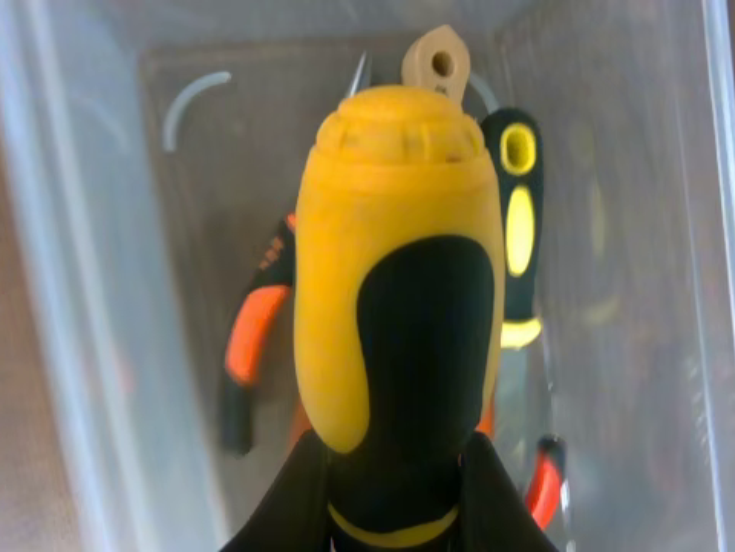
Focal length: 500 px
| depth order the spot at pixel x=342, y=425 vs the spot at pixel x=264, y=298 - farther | the spot at pixel x=264, y=298 |
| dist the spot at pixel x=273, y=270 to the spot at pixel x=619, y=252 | 18.7 cm |
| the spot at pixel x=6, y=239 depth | 18.6 cm |
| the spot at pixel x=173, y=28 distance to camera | 19.9 cm |
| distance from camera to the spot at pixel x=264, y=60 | 20.8 cm |
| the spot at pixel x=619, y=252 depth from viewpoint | 26.2 cm |
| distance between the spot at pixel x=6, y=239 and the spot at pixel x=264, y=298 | 9.5 cm |
